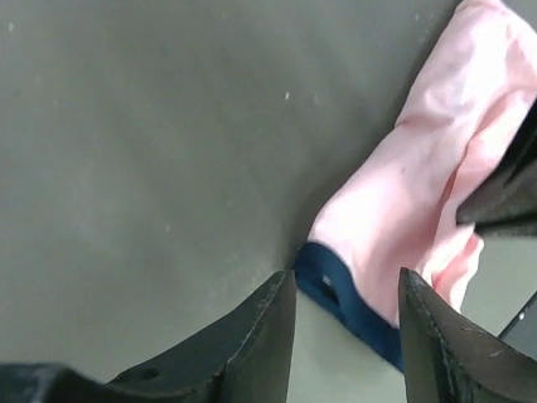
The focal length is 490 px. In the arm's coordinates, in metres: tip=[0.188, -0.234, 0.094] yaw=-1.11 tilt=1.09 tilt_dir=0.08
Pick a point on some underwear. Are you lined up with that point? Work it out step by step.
Underwear: at (436, 200)
Spot straight below the gripper: (344, 283)
Error right in the image ~ 0.097 m
Error up in the image ~ 0.039 m
Image right, in the arm's axes = (cos(yaw), sin(yaw)) = (cos(-1.11), sin(-1.11)) = (0.445, -0.896)
Image up, in the arm's axes = (-sin(yaw), cos(yaw)) = (0.896, 0.445)
Move = error right * image right + error up * image up = 0.097 * (0.445, -0.896) + 0.039 * (0.896, 0.445) = (0.078, -0.070) m
Target = tip + move = (0.188, -0.234) + (0.078, -0.070) = (0.266, -0.304) m
Length of the move = sqrt(0.078**2 + (-0.070)**2) = 0.105 m
Lined up (within 0.02 m)? 0.105 >= 0.02, so no
